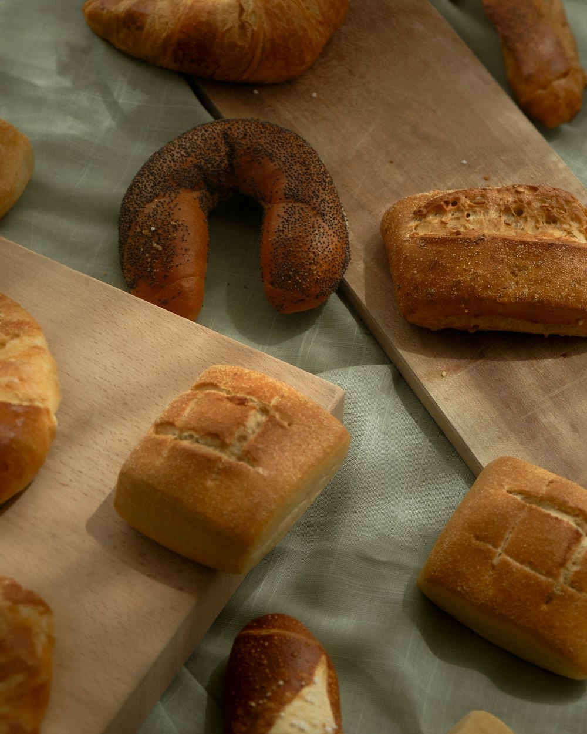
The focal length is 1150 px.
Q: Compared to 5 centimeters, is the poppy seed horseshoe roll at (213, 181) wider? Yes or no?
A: Yes
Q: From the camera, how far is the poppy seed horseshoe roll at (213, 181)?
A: ~61 centimeters
